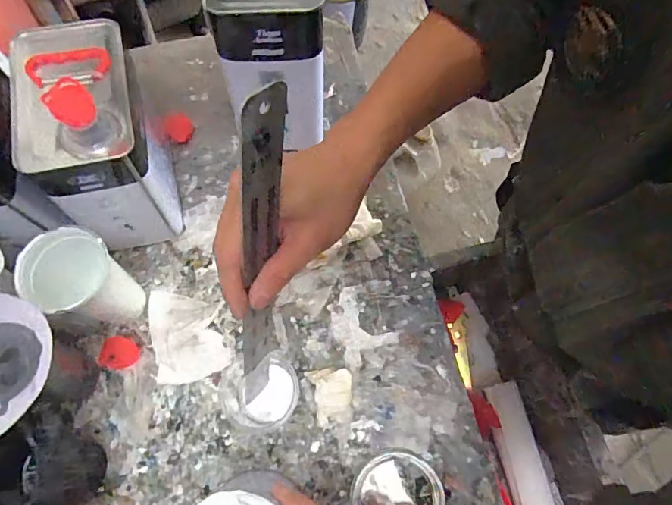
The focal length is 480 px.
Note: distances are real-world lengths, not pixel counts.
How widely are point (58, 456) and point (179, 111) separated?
0.458m

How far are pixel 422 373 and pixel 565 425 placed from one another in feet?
0.855

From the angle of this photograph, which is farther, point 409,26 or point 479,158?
point 409,26

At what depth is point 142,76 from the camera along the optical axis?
690mm

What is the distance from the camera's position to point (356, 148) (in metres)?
0.313

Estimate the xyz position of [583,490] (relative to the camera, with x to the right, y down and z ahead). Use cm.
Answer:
(33.8, 32.4, 64.2)

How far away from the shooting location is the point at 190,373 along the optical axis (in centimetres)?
55.4

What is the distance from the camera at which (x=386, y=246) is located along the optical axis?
24.32 inches

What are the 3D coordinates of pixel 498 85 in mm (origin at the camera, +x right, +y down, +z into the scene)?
(135, -138, 397)

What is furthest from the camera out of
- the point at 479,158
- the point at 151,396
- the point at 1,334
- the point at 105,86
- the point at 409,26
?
the point at 409,26

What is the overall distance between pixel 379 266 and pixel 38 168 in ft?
1.245

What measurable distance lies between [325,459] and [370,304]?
18.5 centimetres

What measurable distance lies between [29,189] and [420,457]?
49.7cm

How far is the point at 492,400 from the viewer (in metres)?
0.747

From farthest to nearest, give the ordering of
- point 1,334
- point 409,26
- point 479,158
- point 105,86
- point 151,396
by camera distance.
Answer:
point 409,26
point 479,158
point 151,396
point 105,86
point 1,334

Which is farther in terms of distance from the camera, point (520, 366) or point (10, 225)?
point (520, 366)

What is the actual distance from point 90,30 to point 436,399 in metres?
0.544

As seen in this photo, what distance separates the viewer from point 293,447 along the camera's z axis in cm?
52.8

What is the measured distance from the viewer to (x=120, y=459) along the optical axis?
1.717 feet

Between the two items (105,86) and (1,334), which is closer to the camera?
(1,334)

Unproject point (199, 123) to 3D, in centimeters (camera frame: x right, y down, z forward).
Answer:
(-19.4, -18.2, 68.8)

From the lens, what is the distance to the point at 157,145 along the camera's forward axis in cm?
64.9

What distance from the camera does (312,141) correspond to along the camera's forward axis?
2.312ft
